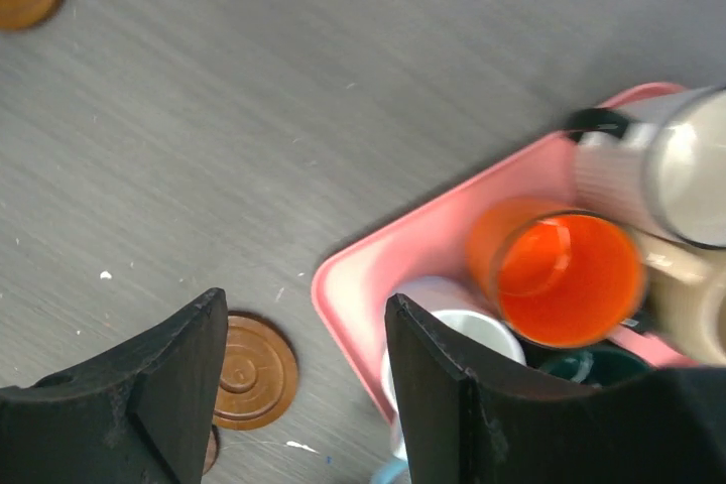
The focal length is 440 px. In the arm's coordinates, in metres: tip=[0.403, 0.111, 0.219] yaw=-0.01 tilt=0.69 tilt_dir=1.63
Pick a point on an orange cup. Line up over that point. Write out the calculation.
Orange cup: pixel (559, 272)
Going straight down, the gripper lands at: (322, 222)
Gap right in the picture ≈ 0.183 m
Gap up in the picture ≈ -0.036 m
Picture right, in the arm's axes = (cos(yaw), sin(yaw)) = (cos(-0.01), sin(-0.01)) = (1.000, -0.010)
Picture up, in the arm's axes = (-sin(yaw), cos(yaw)) = (0.010, 1.000)
Move = gap right * picture right + gap up * picture up = 0.183 * (1.000, -0.010) + (-0.036) * (0.010, 1.000) = (0.183, -0.038) m
Goal = tip + move = (0.403, 0.111) + (0.183, -0.038) = (0.586, 0.073) m
Length of the move = sqrt(0.183^2 + (-0.038)^2) = 0.187 m
Lined up to begin with (within 0.02 m)? 0.187 >= 0.02, so no
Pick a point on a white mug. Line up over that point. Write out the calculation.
White mug: pixel (662, 145)
Going straight down, the gripper lands at: (322, 222)
Gap right in the picture ≈ 0.190 m
Gap up in the picture ≈ 0.057 m
Picture right, in the arm's axes = (cos(yaw), sin(yaw)) = (cos(-0.01), sin(-0.01)) = (1.000, -0.010)
Picture up, in the arm's axes = (-sin(yaw), cos(yaw)) = (0.010, 1.000)
Move = gap right * picture right + gap up * picture up = 0.190 * (1.000, -0.010) + 0.057 * (0.010, 1.000) = (0.191, 0.055) m
Goal = tip + move = (0.403, 0.111) + (0.191, 0.055) = (0.594, 0.166) m
Length of the move = sqrt(0.191^2 + 0.055^2) = 0.199 m
Lined up to begin with (within 0.02 m)? 0.199 >= 0.02, so no
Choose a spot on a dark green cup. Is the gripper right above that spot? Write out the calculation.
Dark green cup: pixel (597, 365)
Going straight down, the gripper lands at: (322, 222)
Gap right in the picture ≈ 0.208 m
Gap up in the picture ≈ -0.101 m
Picture right, in the arm's axes = (cos(yaw), sin(yaw)) = (cos(-0.01), sin(-0.01)) = (1.000, -0.010)
Picture up, in the arm's axes = (-sin(yaw), cos(yaw)) = (0.010, 1.000)
Move = gap right * picture right + gap up * picture up = 0.208 * (1.000, -0.010) + (-0.101) * (0.010, 1.000) = (0.207, -0.103) m
Goal = tip + move = (0.403, 0.111) + (0.207, -0.103) = (0.610, 0.008) m
Length of the move = sqrt(0.207^2 + (-0.103)^2) = 0.231 m
Lined up (within 0.02 m)? 0.231 >= 0.02, so no
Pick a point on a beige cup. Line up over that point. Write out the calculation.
Beige cup: pixel (698, 277)
Going straight down, the gripper lands at: (322, 222)
Gap right in the picture ≈ 0.229 m
Gap up in the picture ≈ -0.021 m
Picture right, in the arm's axes = (cos(yaw), sin(yaw)) = (cos(-0.01), sin(-0.01)) = (1.000, -0.010)
Picture up, in the arm's axes = (-sin(yaw), cos(yaw)) = (0.010, 1.000)
Move = gap right * picture right + gap up * picture up = 0.229 * (1.000, -0.010) + (-0.021) * (0.010, 1.000) = (0.229, -0.023) m
Goal = tip + move = (0.403, 0.111) + (0.229, -0.023) = (0.632, 0.088) m
Length of the move = sqrt(0.229^2 + (-0.023)^2) = 0.230 m
Lined up to begin with (within 0.02 m)? 0.230 >= 0.02, so no
